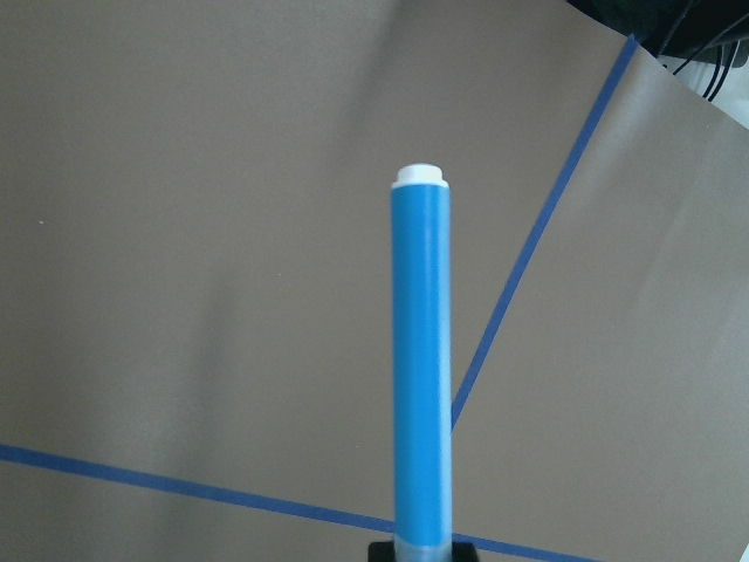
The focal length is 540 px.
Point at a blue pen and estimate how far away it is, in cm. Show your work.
Pixel: (419, 198)
Edges: (394, 363), (450, 362)
Span in the image = √((450 - 394)² + (363 - 362)²) = 56 px
Real span ≈ 1.4 cm
Depth = focal length · real span / span in the image = 540 · 1.4 / 56 = 13.5 cm
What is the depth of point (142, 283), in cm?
32.1
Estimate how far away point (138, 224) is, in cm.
31.2
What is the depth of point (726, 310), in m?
0.471
